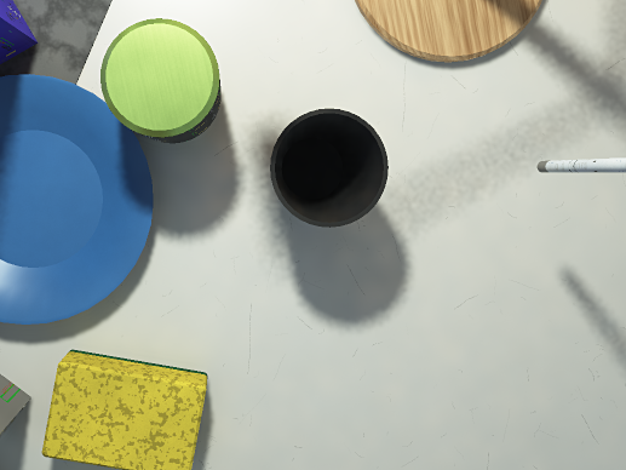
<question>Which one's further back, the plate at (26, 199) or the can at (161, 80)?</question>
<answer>The plate</answer>
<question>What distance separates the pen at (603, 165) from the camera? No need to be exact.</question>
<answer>42 cm</answer>
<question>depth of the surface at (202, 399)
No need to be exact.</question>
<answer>57 cm</answer>
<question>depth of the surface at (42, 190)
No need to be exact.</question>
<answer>57 cm</answer>
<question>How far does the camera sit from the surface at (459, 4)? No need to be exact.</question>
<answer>59 cm</answer>
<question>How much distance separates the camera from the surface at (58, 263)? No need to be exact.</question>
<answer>58 cm</answer>
